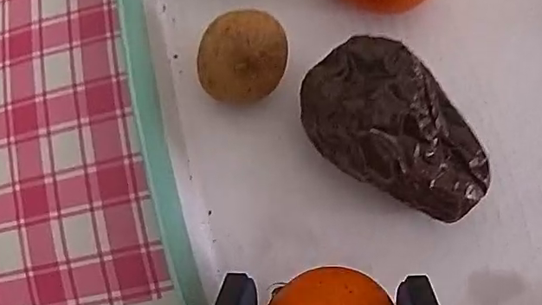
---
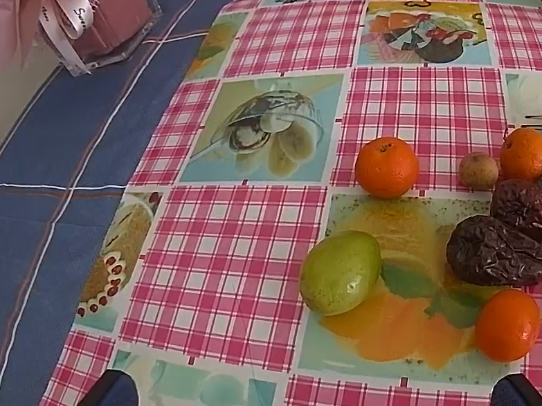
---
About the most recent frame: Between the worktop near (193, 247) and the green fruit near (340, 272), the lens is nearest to the green fruit.
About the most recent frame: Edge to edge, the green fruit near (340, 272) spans 5 centimeters.
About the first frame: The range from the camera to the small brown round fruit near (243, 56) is 13 centimeters.
